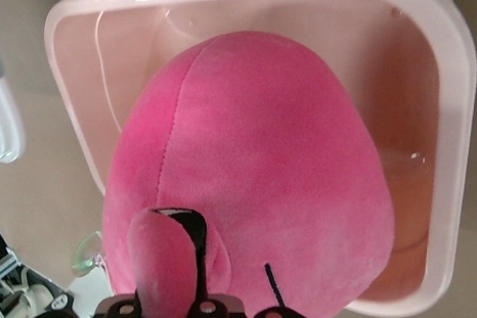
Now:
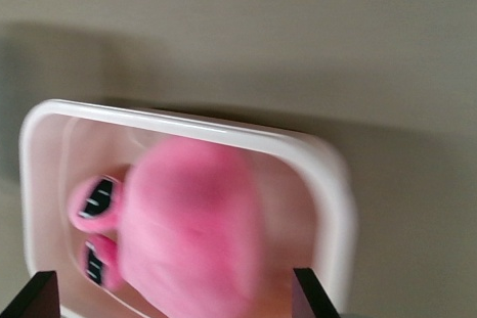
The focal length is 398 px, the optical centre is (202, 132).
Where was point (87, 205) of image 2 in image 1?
hidden
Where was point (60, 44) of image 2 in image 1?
out of view
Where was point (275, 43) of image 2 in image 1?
out of view
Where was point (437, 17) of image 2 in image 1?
out of view
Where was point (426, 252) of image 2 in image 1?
out of view
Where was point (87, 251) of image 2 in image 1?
hidden
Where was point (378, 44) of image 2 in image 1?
out of view
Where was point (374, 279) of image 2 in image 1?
out of view
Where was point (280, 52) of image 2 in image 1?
out of view
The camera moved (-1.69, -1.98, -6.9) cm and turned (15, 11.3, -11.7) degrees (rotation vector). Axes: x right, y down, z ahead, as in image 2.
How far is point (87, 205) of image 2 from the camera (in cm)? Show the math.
Same point in image 1: hidden, so can't triangulate
Estimated depth ≈ 43.1 cm
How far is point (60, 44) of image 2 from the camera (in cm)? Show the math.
Same point in image 1: out of view, so can't triangulate
Estimated depth ≈ 54.9 cm
